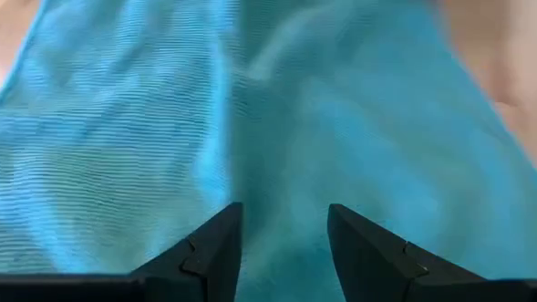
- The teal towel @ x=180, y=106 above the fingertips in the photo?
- yes
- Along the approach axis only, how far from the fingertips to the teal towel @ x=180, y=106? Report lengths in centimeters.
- 6.3 centimeters
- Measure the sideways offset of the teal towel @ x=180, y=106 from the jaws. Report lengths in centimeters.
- 5.6 centimeters left
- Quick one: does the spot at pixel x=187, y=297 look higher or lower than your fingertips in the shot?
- lower
